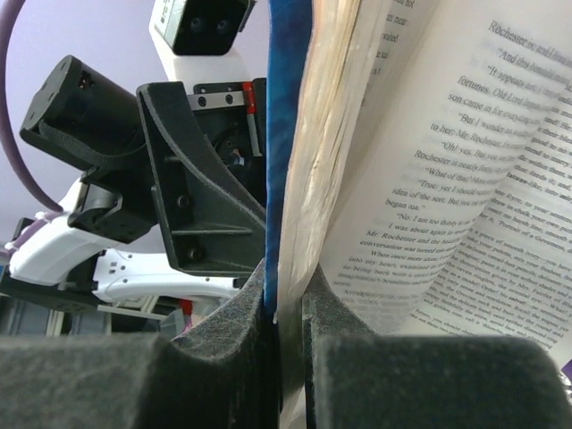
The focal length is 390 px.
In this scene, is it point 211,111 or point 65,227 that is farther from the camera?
point 65,227

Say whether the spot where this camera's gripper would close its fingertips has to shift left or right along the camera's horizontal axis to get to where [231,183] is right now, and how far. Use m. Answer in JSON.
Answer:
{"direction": "left", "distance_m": 0.030}

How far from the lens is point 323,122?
78 mm

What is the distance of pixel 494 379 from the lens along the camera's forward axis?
30 mm

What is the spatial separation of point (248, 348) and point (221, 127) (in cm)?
20.1

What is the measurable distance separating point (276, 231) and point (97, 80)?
8.68 inches

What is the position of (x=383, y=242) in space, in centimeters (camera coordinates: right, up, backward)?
(3.7, -1.1, -14.4)

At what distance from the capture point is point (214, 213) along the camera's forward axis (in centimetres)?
20.2

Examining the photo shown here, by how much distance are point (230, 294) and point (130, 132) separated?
1.006 ft

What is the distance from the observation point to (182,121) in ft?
0.642

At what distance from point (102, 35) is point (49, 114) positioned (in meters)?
0.420

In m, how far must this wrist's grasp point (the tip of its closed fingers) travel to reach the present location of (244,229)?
0.050

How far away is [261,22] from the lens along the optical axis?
0.643m

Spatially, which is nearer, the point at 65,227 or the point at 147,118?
the point at 147,118

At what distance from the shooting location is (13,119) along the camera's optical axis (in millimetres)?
611

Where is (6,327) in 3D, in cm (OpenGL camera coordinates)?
(-157.1, -63.7, -224.6)

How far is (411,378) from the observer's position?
3.1 centimetres

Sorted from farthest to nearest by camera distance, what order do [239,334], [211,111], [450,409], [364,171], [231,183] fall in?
[211,111], [231,183], [364,171], [239,334], [450,409]

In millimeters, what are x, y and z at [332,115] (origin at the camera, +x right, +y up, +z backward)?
(10, 20, -78)

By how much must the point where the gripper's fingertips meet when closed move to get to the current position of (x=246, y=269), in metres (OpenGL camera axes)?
(-0.023, -0.008, -0.049)

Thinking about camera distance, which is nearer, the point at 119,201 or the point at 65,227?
the point at 119,201

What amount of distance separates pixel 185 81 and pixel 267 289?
177 mm

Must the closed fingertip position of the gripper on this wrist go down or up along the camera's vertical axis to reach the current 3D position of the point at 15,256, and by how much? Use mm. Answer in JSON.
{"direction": "down", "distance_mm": 28}

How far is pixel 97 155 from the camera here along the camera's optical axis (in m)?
0.265

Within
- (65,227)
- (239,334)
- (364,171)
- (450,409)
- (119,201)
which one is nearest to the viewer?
(450,409)

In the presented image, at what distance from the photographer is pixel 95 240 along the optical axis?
0.392 metres

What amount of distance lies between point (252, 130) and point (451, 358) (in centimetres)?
24.0
